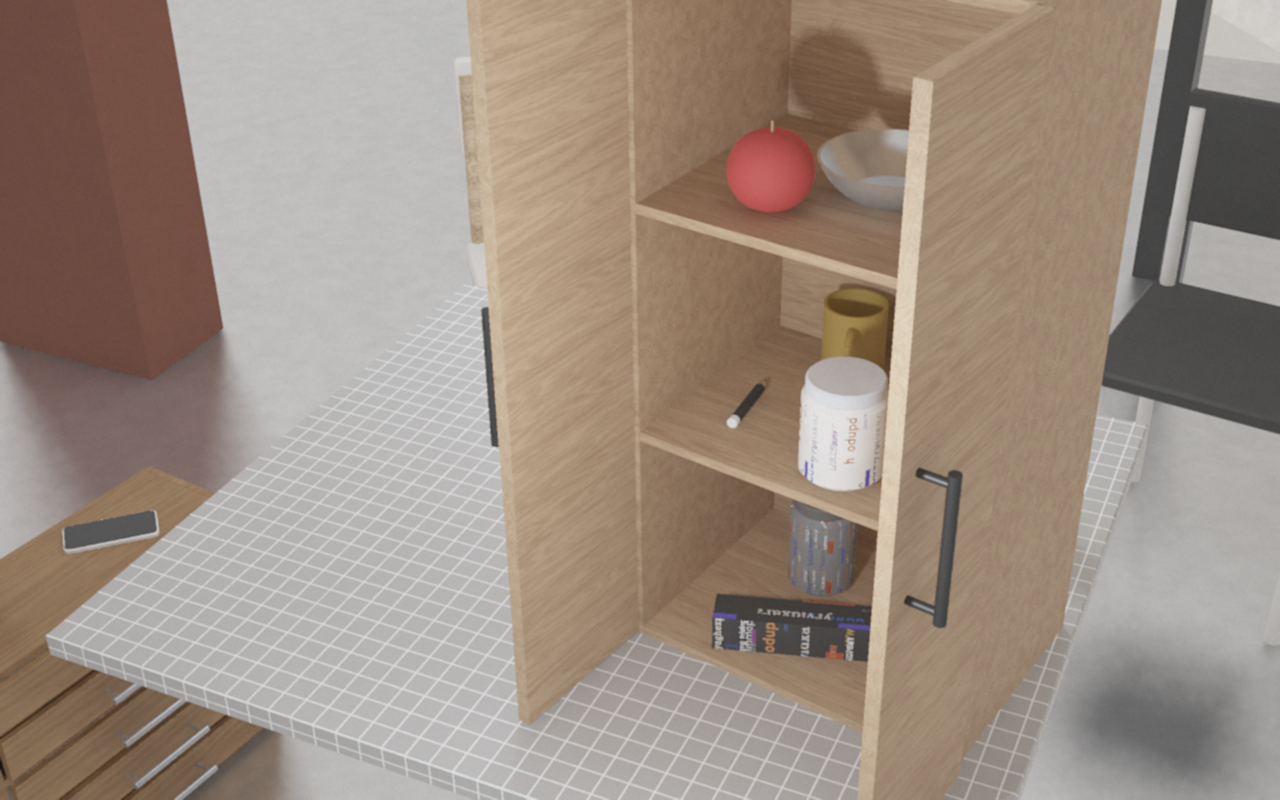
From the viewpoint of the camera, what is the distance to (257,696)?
162.6cm

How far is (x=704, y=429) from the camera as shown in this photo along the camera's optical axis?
5.153ft

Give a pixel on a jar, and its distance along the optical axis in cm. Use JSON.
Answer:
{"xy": [843, 423], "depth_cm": 143.0}

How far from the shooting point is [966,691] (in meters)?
1.45

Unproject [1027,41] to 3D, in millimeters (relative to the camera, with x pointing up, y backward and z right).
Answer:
(249, -1104, 269)

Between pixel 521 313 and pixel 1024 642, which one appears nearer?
pixel 521 313

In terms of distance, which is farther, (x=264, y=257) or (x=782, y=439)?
(x=264, y=257)

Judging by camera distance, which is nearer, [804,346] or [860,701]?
[860,701]

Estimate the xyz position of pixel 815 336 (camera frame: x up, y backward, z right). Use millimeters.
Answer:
(69, -1727, 190)

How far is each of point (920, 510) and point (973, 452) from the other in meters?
0.09

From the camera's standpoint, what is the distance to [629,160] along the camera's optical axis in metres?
1.42

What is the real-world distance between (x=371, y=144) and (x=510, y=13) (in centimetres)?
384.3

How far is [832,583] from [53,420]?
2.43 m

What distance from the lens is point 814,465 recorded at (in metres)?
1.47

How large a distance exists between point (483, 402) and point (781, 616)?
626mm

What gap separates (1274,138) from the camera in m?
2.86

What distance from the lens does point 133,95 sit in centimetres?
348.8

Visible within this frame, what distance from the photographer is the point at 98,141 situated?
3.44 metres

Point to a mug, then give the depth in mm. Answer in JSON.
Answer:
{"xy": [855, 325], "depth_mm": 1596}
